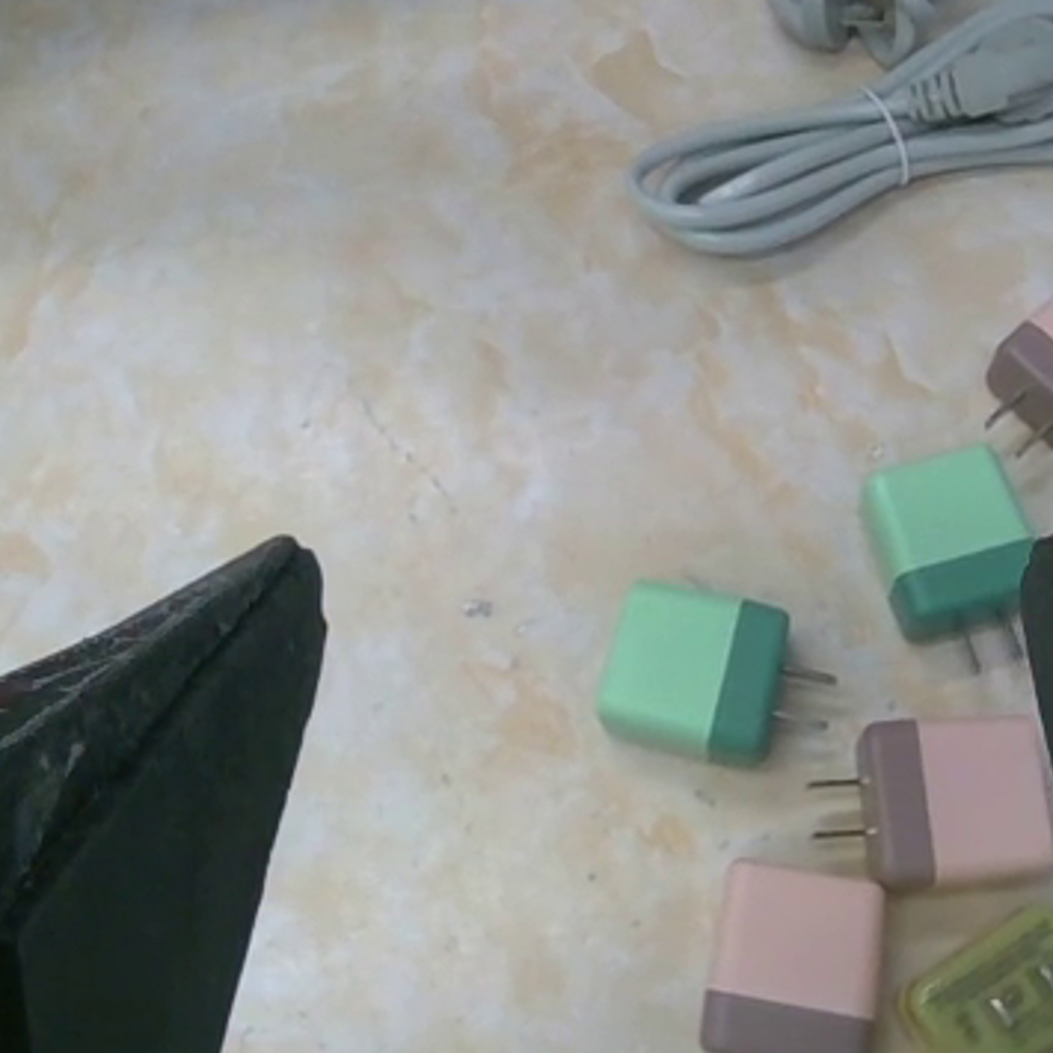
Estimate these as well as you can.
> Is a small rightward camera yaw a good way to centre the green plug near (947, 523)? Answer in JSON.
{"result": "yes"}
> In a left-to-right scan of the image, is the green plug near (947, 523) met after or before the midpoint? Answer in JSON.
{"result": "after"}
